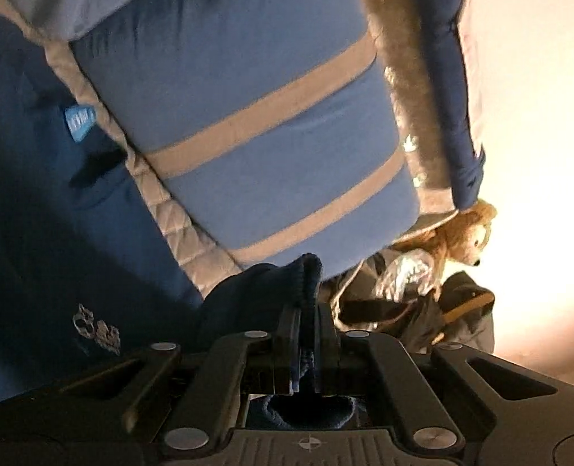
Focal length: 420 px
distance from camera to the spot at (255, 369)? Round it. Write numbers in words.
Nine centimetres

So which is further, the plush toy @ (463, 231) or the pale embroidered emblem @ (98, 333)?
The plush toy

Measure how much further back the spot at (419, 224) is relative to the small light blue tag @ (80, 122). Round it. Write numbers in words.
Fifty-seven centimetres

